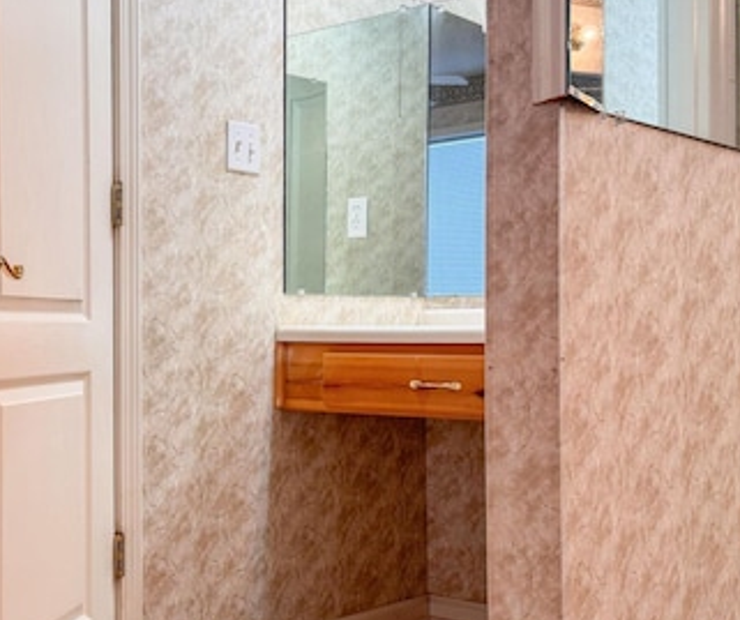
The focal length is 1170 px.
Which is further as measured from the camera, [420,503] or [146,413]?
[420,503]

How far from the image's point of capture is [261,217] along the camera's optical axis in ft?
8.66

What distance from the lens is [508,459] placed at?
5.44ft

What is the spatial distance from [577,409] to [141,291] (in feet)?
3.31

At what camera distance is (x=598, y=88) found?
5.60 feet

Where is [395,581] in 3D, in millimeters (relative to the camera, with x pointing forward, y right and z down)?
(2980, 65, 701)

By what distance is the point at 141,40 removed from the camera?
2.33 m

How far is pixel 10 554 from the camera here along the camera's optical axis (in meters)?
1.77

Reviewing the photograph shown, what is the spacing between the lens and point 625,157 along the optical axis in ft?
5.87

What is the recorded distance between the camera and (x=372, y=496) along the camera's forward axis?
2908 millimetres

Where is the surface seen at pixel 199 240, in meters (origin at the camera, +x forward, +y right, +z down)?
(2.47, -0.36, -0.15)

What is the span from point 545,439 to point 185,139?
1.16 metres

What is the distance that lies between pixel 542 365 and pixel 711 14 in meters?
0.87

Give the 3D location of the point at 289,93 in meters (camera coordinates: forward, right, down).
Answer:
(2.75, -0.19, -0.50)

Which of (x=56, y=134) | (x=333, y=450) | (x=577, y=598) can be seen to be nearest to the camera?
(x=577, y=598)

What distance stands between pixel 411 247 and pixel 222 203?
0.68 metres

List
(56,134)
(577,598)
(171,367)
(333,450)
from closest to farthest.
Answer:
(577,598) → (56,134) → (171,367) → (333,450)

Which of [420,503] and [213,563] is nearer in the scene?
[213,563]

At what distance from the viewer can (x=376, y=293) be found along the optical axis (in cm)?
299

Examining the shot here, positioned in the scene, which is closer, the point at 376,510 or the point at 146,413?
the point at 146,413

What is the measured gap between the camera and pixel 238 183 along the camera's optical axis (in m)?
2.58

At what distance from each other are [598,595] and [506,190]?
59 centimetres

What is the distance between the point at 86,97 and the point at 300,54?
0.77 metres
